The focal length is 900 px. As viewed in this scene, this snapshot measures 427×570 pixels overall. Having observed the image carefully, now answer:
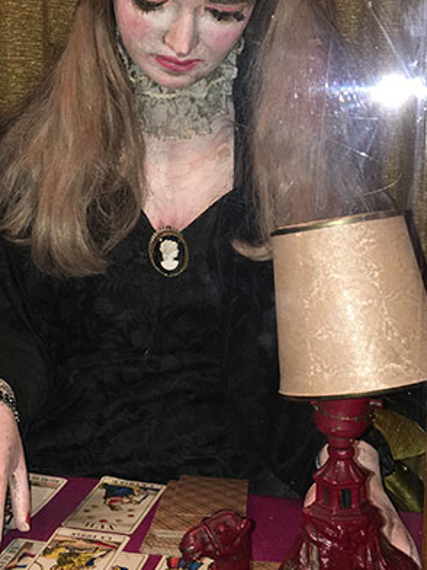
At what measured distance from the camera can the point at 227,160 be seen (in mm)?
965

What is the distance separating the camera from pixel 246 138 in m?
0.95

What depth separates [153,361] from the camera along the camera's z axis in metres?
1.04

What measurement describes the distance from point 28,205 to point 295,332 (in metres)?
0.37

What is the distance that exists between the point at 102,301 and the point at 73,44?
0.29 m

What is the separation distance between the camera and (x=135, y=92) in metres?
0.99

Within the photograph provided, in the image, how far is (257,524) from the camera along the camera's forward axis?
1031mm

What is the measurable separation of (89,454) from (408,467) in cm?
40

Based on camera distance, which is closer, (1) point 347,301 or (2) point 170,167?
(1) point 347,301

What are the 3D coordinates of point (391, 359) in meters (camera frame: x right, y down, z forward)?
(0.16, 0.07, 0.81)

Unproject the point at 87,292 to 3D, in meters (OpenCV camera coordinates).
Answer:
(-0.14, 0.01, 1.04)

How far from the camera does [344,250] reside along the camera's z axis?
82cm

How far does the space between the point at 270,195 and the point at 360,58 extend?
0.58 feet

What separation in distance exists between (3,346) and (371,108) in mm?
526

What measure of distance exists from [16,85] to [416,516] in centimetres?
62

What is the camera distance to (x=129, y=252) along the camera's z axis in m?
1.02

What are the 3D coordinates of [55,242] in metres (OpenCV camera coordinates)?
(-0.18, -0.05, 1.04)

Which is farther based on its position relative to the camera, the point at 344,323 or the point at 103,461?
the point at 103,461

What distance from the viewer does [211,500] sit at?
1042 millimetres

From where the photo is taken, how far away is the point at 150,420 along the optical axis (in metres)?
1.06

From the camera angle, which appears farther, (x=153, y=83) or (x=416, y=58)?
(x=153, y=83)
